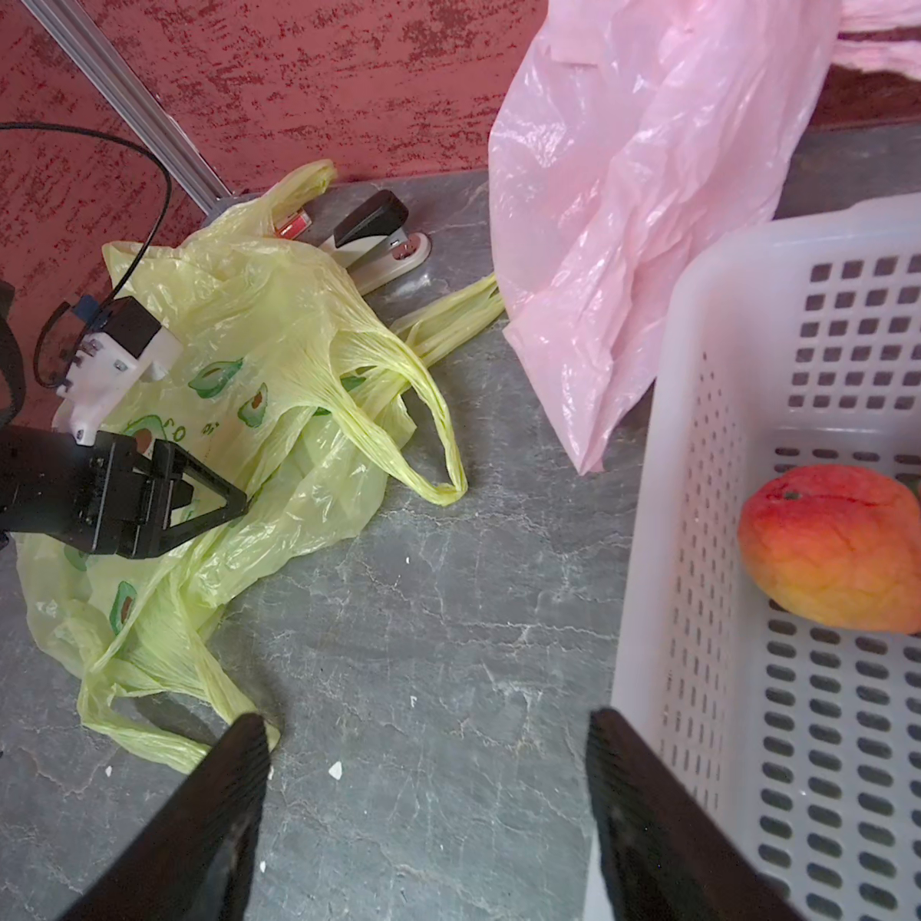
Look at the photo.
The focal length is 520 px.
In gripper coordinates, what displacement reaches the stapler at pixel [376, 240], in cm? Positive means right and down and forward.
[-4.1, -3.9, 42.2]
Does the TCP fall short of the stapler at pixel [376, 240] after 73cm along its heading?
No
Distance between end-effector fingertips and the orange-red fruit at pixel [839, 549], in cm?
18.2
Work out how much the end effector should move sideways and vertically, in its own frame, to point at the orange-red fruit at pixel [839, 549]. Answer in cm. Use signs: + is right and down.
[15.4, 2.7]
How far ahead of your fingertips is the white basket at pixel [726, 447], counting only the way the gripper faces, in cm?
15.7
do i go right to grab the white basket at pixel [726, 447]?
Yes
